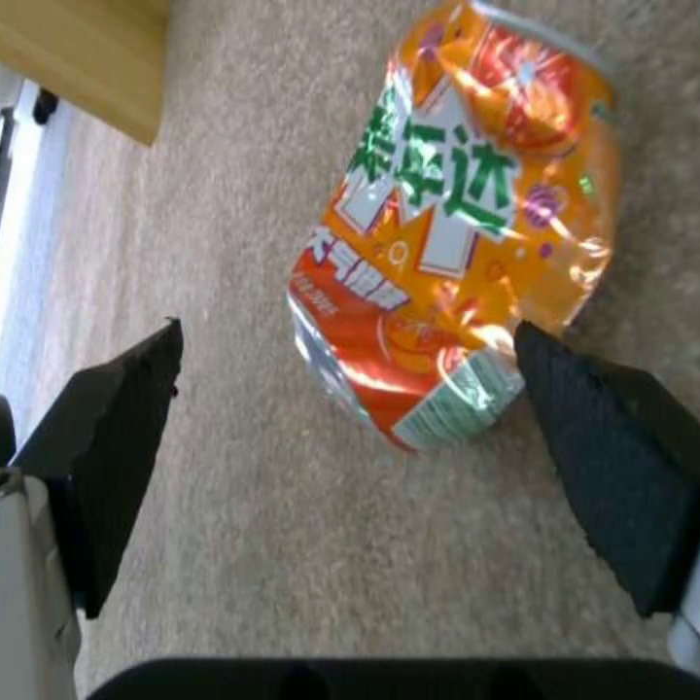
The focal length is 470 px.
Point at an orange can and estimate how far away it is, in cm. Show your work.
Pixel: (466, 227)
Edges: (345, 178), (592, 292)
Size in pixels = √((592 - 345)² + (292 - 178)²) = 272 px
Actual size ≈ 8.9 cm
Depth = focal length · actual size / size in pixels = 470 · 8.9 / 272 = 15.4 cm
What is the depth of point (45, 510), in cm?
7.8
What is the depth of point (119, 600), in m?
0.388
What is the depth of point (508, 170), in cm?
13.6
